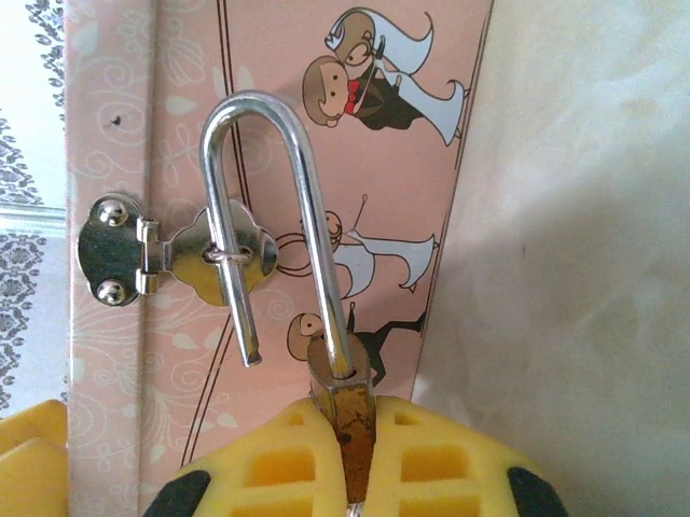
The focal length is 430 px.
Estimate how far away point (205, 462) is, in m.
0.07
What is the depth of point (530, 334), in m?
0.08
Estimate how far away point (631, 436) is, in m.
0.06
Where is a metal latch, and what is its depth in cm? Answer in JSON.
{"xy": [123, 253], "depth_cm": 9.3}
